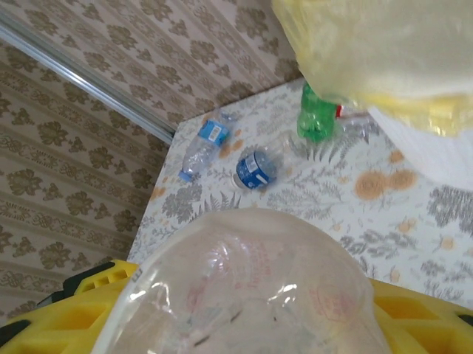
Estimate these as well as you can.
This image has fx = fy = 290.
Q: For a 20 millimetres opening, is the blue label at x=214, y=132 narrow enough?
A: No.
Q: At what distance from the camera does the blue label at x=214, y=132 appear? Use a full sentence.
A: By my estimate, the blue label at x=214, y=132 is 683 millimetres from the camera.
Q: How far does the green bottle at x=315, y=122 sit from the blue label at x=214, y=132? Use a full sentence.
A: As the crow flies, the blue label at x=214, y=132 to the green bottle at x=315, y=122 is 278 millimetres.
